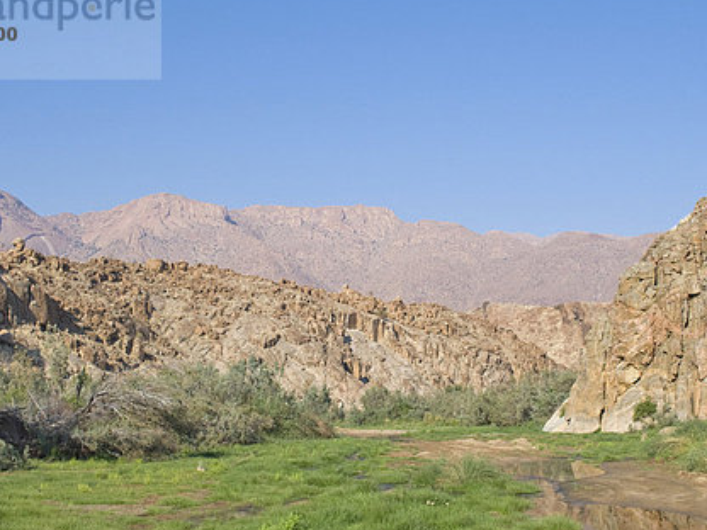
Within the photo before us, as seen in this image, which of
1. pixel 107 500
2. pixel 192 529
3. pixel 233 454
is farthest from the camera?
pixel 233 454

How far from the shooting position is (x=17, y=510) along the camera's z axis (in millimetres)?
13156

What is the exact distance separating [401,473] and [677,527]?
29.7 ft

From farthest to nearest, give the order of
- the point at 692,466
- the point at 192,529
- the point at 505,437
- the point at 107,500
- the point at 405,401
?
the point at 405,401
the point at 505,437
the point at 692,466
the point at 107,500
the point at 192,529

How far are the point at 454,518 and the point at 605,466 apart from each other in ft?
46.3

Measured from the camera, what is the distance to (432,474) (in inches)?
756

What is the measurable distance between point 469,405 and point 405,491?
1803 inches

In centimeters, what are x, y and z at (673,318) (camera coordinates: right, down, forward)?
(1834, 305, 4177)

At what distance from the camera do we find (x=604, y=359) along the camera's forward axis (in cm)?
4432

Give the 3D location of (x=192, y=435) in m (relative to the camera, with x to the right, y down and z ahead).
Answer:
(-6.29, 6.74, 30.03)

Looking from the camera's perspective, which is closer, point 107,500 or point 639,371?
point 107,500

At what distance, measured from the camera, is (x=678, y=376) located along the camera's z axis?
39993 millimetres

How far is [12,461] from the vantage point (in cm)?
2011

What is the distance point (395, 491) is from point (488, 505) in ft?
6.40

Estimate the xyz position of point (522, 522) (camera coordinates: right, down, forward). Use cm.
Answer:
(307, 468, 1331)

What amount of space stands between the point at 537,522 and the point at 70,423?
1616 centimetres

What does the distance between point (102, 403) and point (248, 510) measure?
1219 cm

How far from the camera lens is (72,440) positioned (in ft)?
77.4

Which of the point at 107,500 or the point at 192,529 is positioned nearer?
the point at 192,529

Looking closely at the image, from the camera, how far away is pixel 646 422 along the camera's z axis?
39.3 meters

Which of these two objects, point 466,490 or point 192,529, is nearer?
point 192,529

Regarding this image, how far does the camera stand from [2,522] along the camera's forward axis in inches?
481

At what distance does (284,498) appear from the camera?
15917mm
